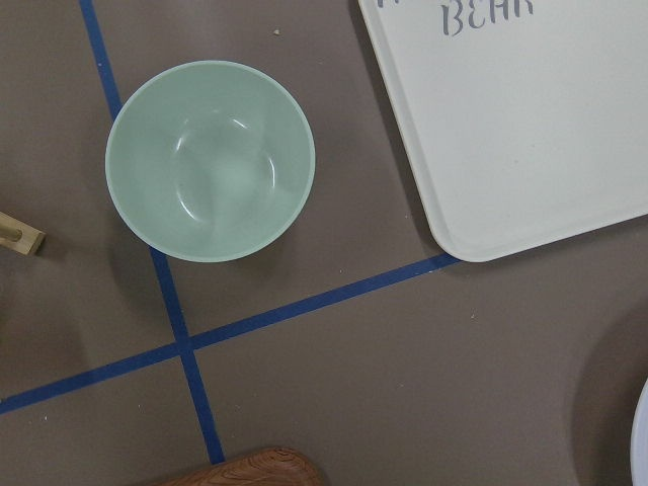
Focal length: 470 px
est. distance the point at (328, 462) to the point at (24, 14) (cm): 41.8
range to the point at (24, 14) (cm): 37.1
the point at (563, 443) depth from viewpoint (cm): 34.3
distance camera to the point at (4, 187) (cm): 35.3
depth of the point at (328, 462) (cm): 33.7
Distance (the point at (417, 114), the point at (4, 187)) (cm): 32.0
